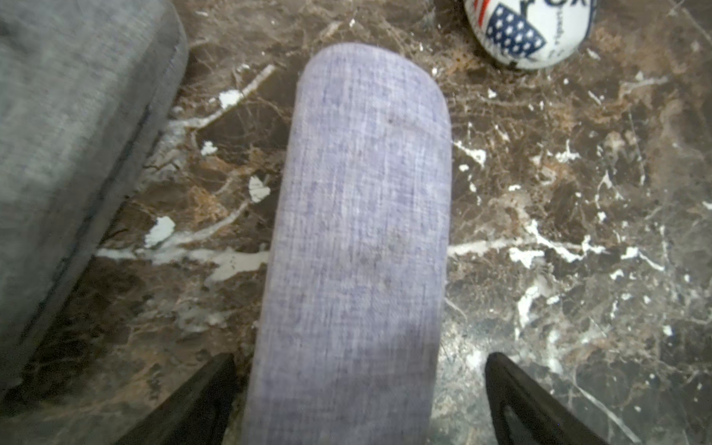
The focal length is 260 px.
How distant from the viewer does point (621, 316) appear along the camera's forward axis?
0.448 ft

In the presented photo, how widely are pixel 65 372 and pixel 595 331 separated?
0.228 meters

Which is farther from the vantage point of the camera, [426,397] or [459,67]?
[459,67]

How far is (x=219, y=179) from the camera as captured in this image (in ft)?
0.352

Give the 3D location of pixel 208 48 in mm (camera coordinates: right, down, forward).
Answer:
(-64, -71, 113)

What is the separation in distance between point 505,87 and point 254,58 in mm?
129

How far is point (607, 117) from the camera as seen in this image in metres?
0.152

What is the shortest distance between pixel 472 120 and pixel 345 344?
0.119m

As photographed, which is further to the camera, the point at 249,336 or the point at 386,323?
the point at 249,336

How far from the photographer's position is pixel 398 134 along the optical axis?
88 mm

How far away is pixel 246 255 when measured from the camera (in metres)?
0.106

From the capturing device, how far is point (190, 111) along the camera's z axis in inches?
4.27

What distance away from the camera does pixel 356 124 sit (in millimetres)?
85

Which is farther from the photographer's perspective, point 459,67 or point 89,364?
point 459,67

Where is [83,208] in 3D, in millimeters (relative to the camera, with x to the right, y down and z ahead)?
(-82, -4, 78)

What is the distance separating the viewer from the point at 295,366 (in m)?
0.070

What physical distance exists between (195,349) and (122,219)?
54 millimetres

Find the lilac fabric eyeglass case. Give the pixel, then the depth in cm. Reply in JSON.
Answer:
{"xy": [362, 190], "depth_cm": 8.1}
